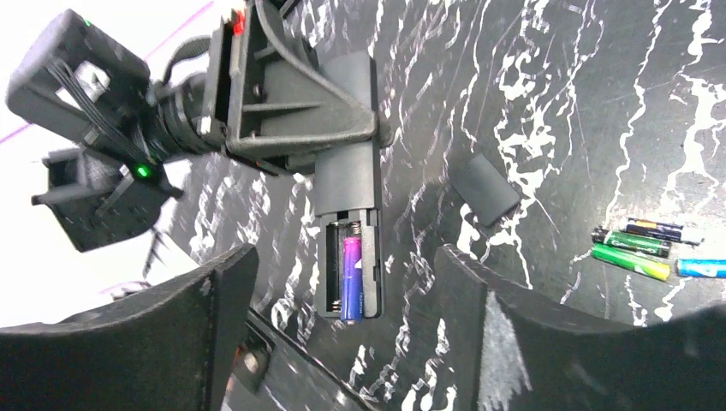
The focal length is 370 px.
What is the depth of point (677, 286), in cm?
22.9
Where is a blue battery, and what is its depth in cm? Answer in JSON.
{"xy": [709, 269], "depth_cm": 21.5}
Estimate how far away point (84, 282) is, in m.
0.653
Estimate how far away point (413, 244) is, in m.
0.356
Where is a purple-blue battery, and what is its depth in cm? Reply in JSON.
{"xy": [351, 295], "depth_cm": 17.9}
